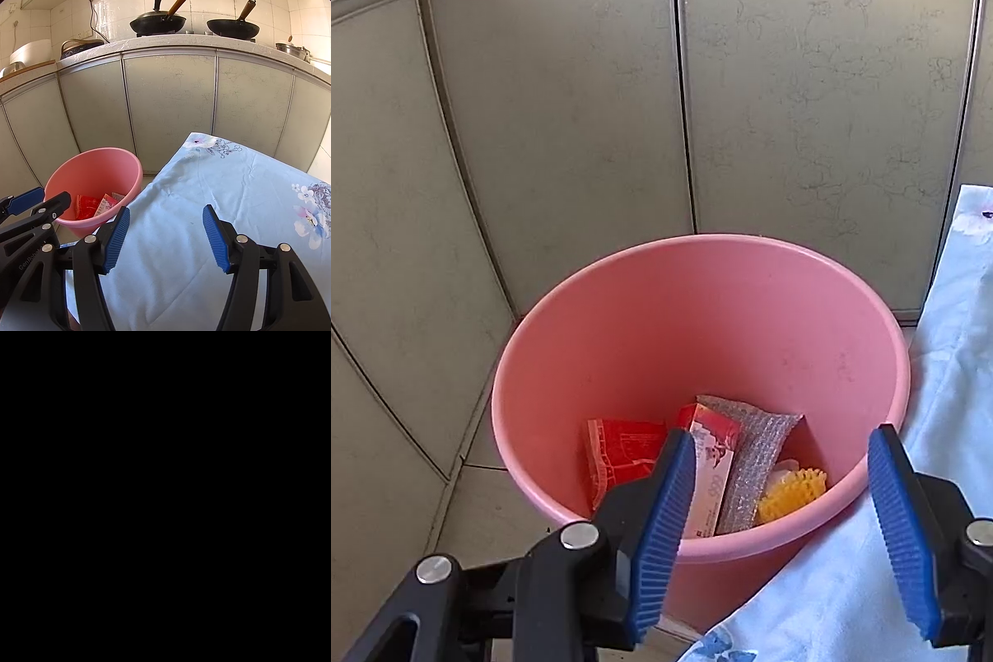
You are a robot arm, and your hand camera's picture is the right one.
Query: The red packet at (624, 450) is how far from the camera?
Result: Approximately 345 millimeters.
Query: Pixel (513, 323) and pixel (847, 231): which one is nearer to the camera?
Result: Pixel (847, 231).
Query: Report the depth value at pixel (508, 475).
Result: Approximately 779 millimeters.
Query: Report the depth value at pixel (455, 70).
Result: Approximately 659 millimeters.
Query: Pixel (662, 289) — depth?
Result: Approximately 358 millimeters.
